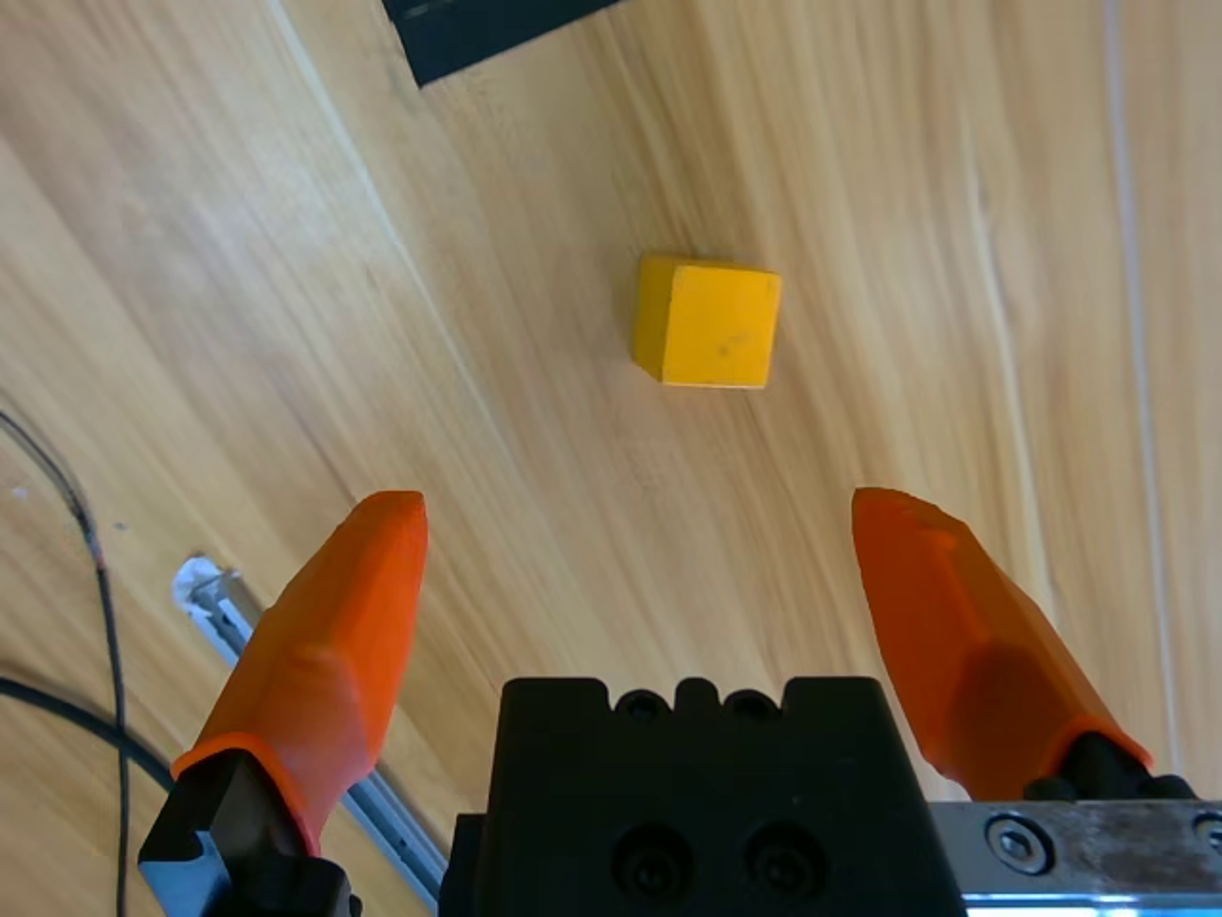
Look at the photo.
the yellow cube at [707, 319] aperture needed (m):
0.050
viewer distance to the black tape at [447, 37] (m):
0.240
